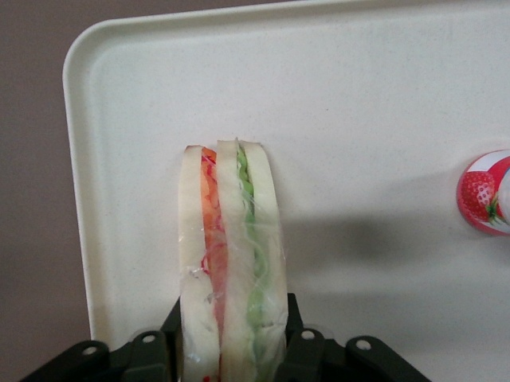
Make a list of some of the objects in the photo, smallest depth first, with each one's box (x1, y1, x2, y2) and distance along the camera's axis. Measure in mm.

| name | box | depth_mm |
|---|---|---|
| red strawberry container | [457, 150, 510, 236] | 162 |
| white tray | [64, 0, 510, 382] | 184 |

